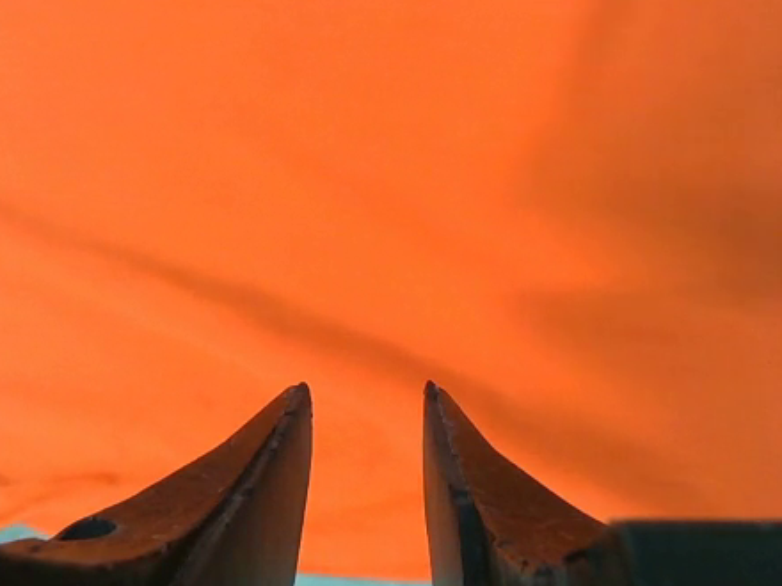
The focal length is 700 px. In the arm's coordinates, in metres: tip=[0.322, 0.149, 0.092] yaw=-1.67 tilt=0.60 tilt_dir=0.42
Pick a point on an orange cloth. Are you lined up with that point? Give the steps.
Orange cloth: at (167, 160)
Where the gripper would land, going straight down: (455, 290)
Offset right in the image: about -0.099 m
Offset up in the image: about 0.037 m
Image right, in the arm's axes = (cos(yaw), sin(yaw)) = (cos(-1.67), sin(-1.67)) = (-0.099, -0.995)
Image up, in the arm's axes = (-sin(yaw), cos(yaw)) = (0.995, -0.099)
Move = offset right * image right + offset up * image up = -0.099 * (-0.099, -0.995) + 0.037 * (0.995, -0.099) = (0.047, 0.095) m
Goal = tip + move = (0.322, 0.149) + (0.047, 0.095) = (0.369, 0.244) m
Distance to move = sqrt(0.047^2 + 0.095^2) = 0.106 m
Lined up (within 0.02 m)? 0.106 >= 0.02, so no
